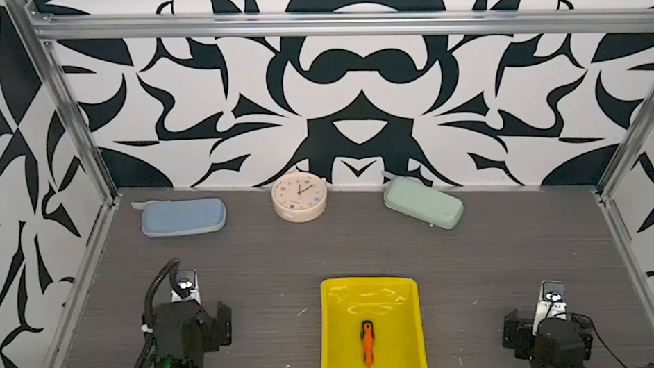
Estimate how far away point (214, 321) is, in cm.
85.2
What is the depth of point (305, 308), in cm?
102.9
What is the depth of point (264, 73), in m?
1.05
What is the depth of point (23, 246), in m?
0.96
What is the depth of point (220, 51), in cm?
101.7
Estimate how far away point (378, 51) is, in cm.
102.3
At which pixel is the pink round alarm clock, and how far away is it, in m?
(298, 197), 1.184 m
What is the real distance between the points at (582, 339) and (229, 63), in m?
0.80
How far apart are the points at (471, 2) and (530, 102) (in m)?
0.27
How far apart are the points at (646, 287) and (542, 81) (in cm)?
49.1
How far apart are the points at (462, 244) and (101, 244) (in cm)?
80.7
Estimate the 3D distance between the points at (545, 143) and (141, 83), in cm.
88.1
